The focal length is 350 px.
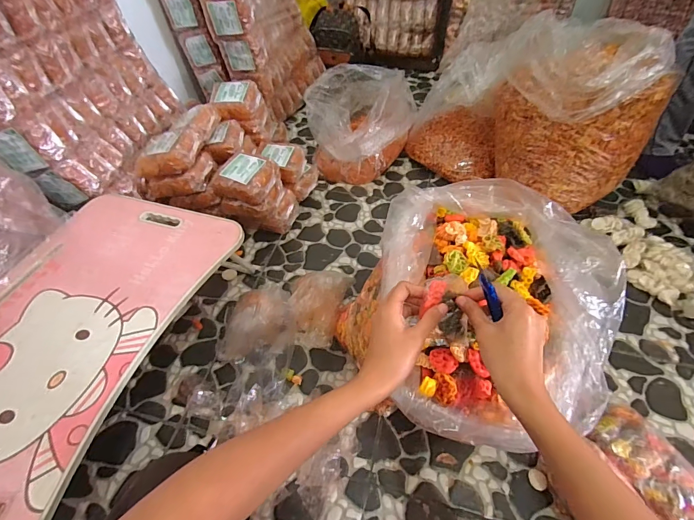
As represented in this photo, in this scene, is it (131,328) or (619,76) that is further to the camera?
(619,76)

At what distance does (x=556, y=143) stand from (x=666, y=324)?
0.50 metres

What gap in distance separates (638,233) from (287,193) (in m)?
0.96

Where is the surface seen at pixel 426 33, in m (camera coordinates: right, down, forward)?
(0.346, -0.981, 1.511)

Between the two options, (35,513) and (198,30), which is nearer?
(35,513)

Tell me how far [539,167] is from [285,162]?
2.263 feet

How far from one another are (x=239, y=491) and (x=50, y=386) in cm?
44.6

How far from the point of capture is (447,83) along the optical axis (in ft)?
3.48

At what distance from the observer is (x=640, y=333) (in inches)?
31.31

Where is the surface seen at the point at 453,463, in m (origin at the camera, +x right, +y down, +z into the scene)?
(0.199, 0.383, 0.657)

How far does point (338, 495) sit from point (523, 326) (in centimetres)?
50.7

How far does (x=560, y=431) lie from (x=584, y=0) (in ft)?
6.27

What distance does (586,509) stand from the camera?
24.8 cm

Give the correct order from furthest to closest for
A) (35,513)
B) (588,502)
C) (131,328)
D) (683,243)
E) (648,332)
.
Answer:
(683,243) → (648,332) → (131,328) → (35,513) → (588,502)

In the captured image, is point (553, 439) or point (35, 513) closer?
point (553, 439)

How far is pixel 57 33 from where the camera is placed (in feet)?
2.40

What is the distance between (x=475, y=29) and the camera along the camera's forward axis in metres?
1.30

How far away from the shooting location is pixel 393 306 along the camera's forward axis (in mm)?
360

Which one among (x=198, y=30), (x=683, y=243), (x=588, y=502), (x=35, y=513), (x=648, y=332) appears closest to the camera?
(x=588, y=502)

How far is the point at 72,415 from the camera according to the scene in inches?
19.66

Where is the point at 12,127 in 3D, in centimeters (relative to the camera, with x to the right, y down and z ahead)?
(-65.2, -25.7, 68.1)

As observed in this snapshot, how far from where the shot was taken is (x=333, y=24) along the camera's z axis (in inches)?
54.11

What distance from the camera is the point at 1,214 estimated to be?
64.2cm
